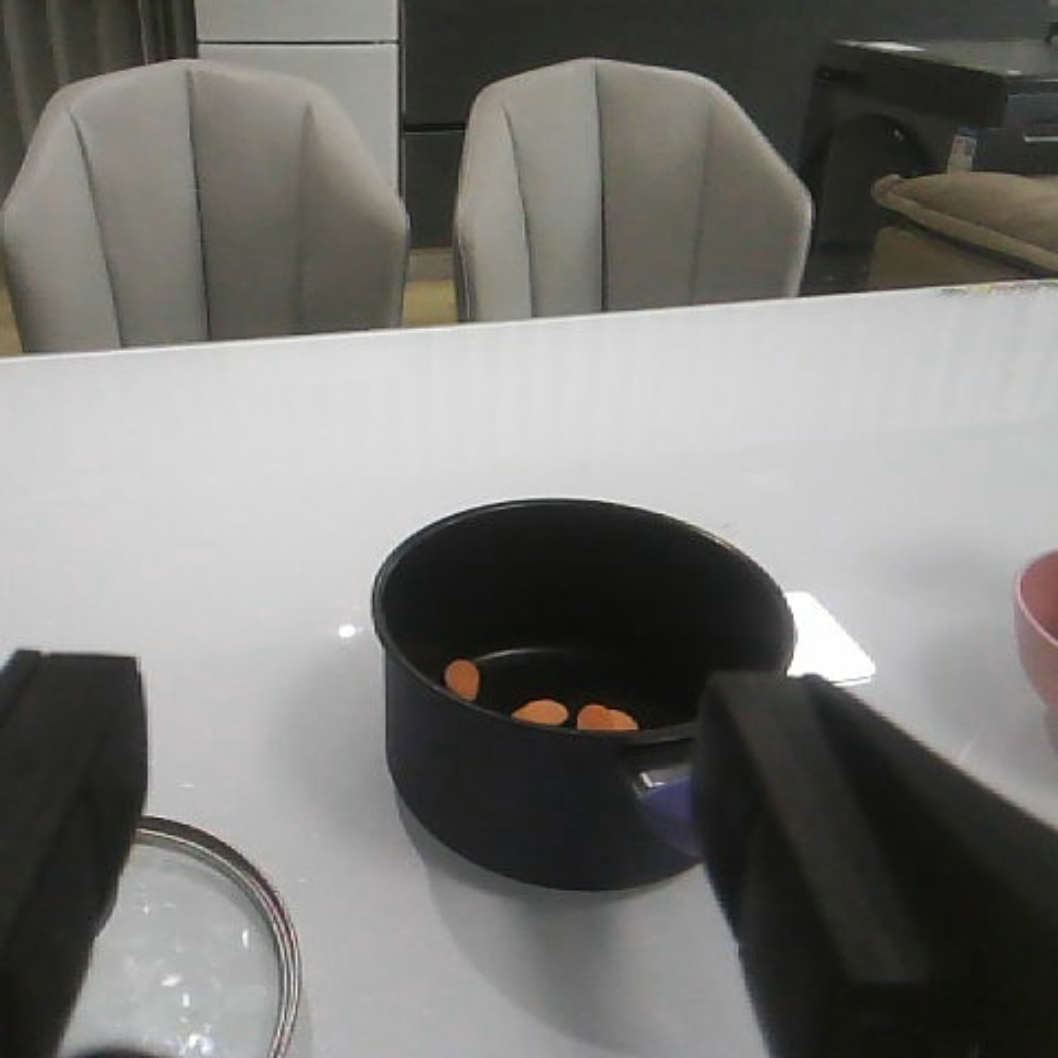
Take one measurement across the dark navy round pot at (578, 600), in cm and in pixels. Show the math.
Real span ≈ 17.6 cm
Edge pixels: (469, 859), (636, 509)
Span in pixels = √((636 - 469)² + (859 - 509)²) = 388 px
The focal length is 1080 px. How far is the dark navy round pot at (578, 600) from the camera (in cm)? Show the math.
Depth = focal length × real span / span in pixels = 1080 × 17.6 / 388 = 49.0 cm
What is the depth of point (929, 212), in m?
1.821
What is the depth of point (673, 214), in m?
1.451
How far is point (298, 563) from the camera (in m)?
0.635
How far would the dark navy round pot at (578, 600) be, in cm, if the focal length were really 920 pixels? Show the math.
Depth = focal length × real span / span in pixels = 920 × 17.6 / 388 = 41.7 cm
